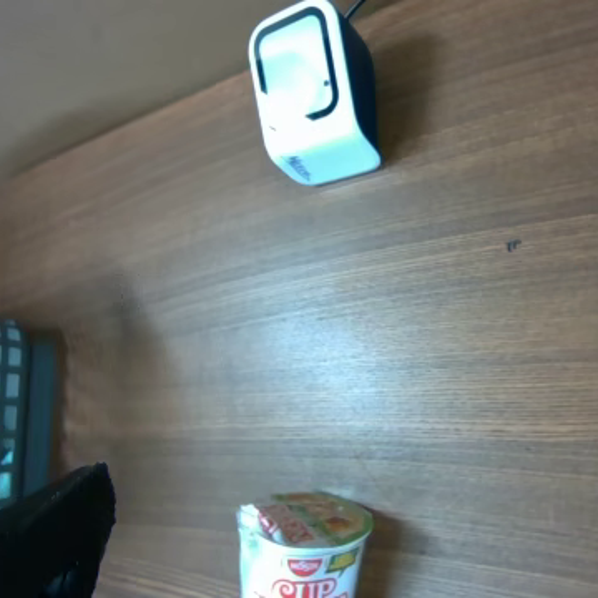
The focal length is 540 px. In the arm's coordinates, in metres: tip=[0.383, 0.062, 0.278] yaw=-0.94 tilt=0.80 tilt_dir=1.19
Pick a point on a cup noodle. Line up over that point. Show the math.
Cup noodle: at (303, 530)
Spot straight below the gripper: (587, 441)
Gap right in the image ≈ -0.180 m
Gap up in the image ≈ -0.060 m
Image right, in the arm's axes = (cos(yaw), sin(yaw)) = (cos(-0.94), sin(-0.94)) = (0.590, -0.808)
Image up, in the arm's axes = (-sin(yaw), cos(yaw)) = (0.808, 0.590)
Move = gap right * image right + gap up * image up = -0.180 * (0.590, -0.808) + (-0.060) * (0.808, 0.590) = (-0.155, 0.110) m
Target = tip + move = (0.383, 0.062) + (-0.155, 0.110) = (0.228, 0.172) m
Distance to move = sqrt((-0.155)^2 + 0.110^2) = 0.190 m
Lined up already (within 0.02 m)? 0.190 >= 0.02, so no
